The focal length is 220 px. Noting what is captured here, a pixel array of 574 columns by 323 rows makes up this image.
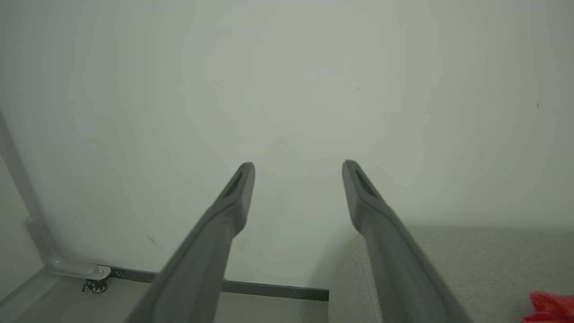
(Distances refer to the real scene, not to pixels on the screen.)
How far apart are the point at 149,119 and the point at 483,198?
70.4 cm

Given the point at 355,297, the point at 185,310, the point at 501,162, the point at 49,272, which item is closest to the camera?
the point at 185,310

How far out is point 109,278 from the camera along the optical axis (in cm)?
66.7

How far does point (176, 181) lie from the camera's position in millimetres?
508

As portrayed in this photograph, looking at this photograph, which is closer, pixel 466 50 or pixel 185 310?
pixel 185 310

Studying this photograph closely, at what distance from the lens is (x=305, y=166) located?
1.497 ft

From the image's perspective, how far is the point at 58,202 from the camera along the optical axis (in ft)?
1.873

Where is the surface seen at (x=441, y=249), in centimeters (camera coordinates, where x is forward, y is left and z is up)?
(35.5, -25.0, -14.9)

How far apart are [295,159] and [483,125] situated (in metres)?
0.342

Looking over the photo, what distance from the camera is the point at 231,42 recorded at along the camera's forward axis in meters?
0.377

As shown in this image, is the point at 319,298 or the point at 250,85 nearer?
the point at 250,85

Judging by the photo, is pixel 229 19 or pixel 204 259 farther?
pixel 229 19

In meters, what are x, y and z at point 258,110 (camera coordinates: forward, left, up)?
(0.419, 0.054, 0.091)

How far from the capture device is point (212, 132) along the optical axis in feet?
1.472

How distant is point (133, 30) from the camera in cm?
38.6

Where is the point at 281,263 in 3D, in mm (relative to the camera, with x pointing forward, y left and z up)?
(585, 16, -277)

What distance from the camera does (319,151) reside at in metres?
0.439

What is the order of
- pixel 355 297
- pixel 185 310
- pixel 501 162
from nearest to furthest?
1. pixel 185 310
2. pixel 355 297
3. pixel 501 162

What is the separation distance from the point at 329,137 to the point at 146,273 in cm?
67.8

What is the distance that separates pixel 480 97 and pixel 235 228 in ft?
1.526

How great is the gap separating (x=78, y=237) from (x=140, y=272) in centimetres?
20.3

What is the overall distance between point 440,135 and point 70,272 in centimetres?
99.0

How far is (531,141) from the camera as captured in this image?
382 millimetres
